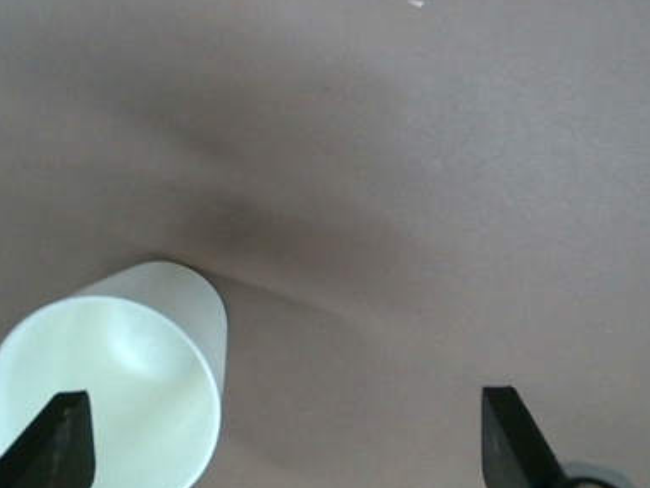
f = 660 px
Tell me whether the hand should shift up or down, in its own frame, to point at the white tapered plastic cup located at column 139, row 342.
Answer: In the tool frame, the vertical direction toward the white tapered plastic cup located at column 139, row 342 is down.
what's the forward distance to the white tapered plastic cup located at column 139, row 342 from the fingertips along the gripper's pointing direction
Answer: The white tapered plastic cup located at column 139, row 342: 12.3 centimeters.
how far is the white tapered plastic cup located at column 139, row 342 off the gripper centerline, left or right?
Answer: Around 7.2 centimeters to the left.
